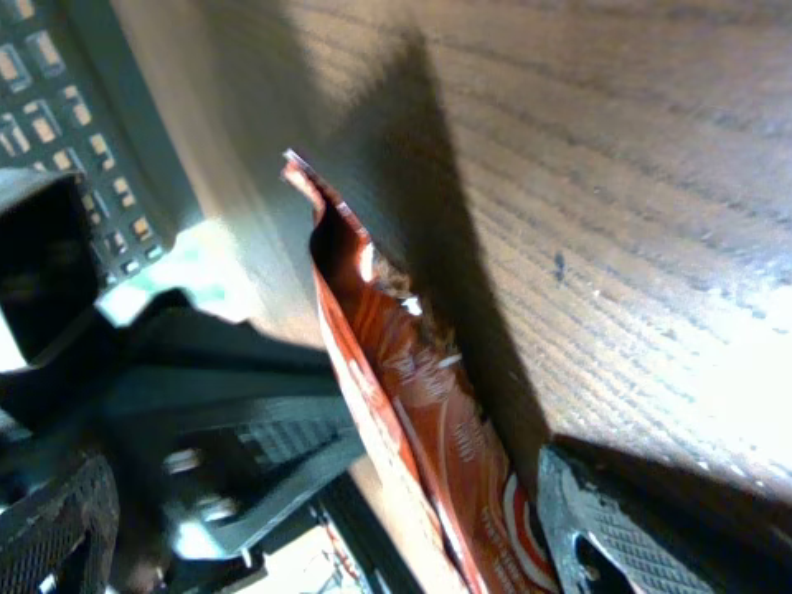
Forward gap along the gripper's axis between gripper tips and the packet (millimeters)? Number only.
6
Which direction, left or right, aligns the end effector with the packet?
right
